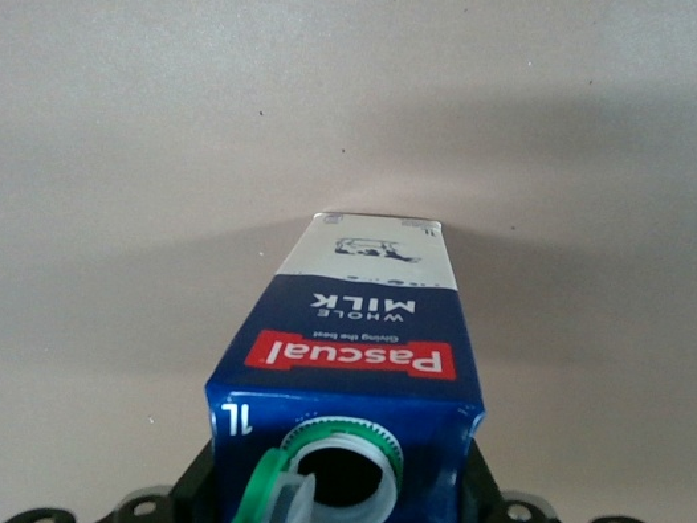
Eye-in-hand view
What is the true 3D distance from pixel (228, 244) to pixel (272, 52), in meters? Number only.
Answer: 0.113
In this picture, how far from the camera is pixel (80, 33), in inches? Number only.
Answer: 11.4
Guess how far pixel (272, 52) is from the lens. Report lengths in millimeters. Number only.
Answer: 283
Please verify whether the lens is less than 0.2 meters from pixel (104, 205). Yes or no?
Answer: no
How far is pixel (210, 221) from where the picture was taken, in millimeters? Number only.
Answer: 315
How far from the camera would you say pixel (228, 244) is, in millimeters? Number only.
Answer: 319
